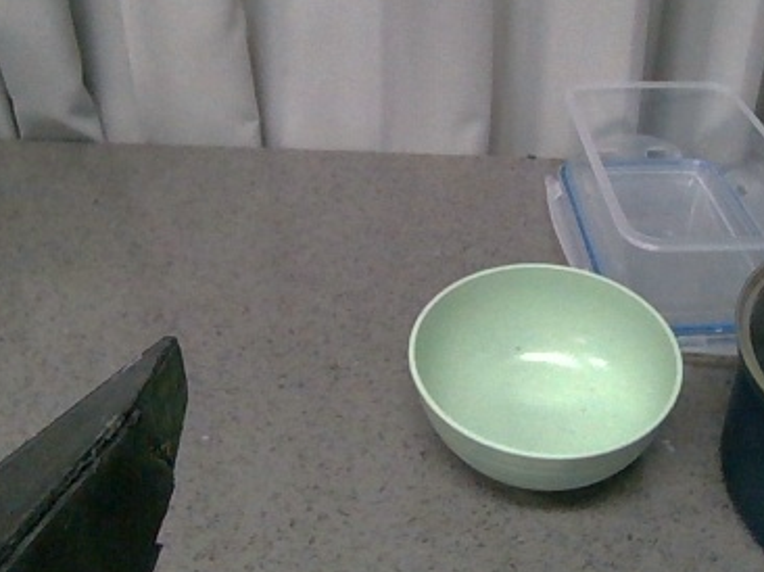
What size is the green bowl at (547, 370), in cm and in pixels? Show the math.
Actual size ≈ 13.1 cm
Edge pixels: (414, 377), (681, 377)
Apparent size = 681 − 414 = 267 px
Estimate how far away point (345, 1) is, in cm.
63.7
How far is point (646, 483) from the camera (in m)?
0.417
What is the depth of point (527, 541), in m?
0.388
